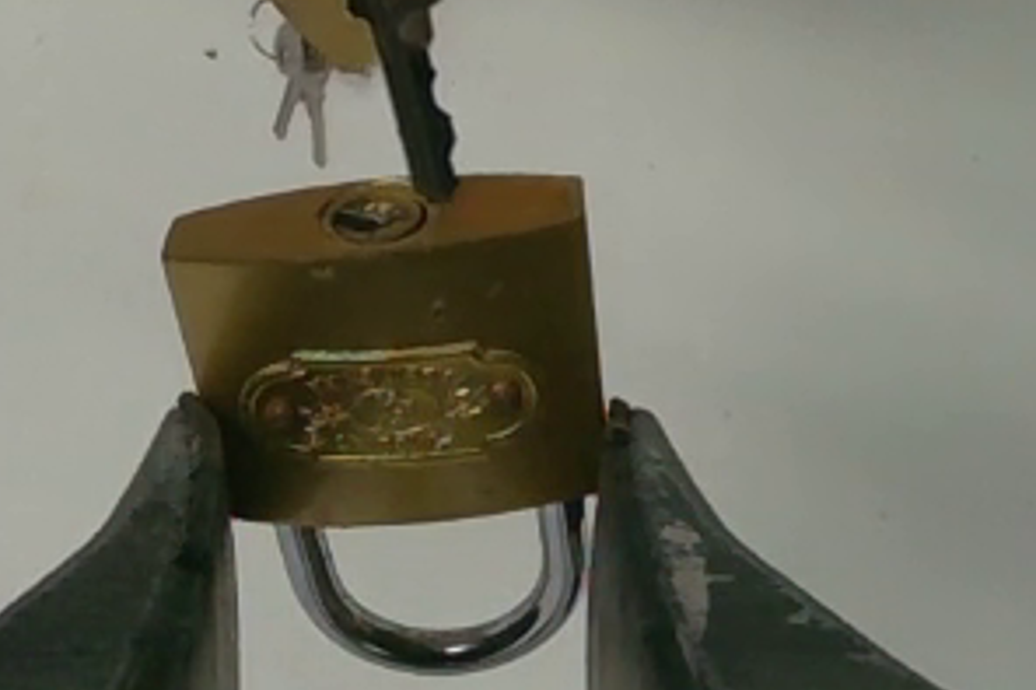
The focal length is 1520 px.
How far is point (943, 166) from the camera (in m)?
0.349
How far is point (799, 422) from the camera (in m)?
0.383
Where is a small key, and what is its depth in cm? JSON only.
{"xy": [299, 57], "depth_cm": 50.9}
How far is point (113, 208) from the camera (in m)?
0.618
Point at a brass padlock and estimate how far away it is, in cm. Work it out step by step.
Pixel: (390, 345)
Edge pixels: (193, 372), (593, 334)
Size in the image = sqrt((593 - 193)^2 + (372 - 334)^2) = 402 px
Physical size ≈ 3.6 cm
Depth = focal length * physical size / size in the image = 1520 * 3.6 / 402 = 13.6 cm
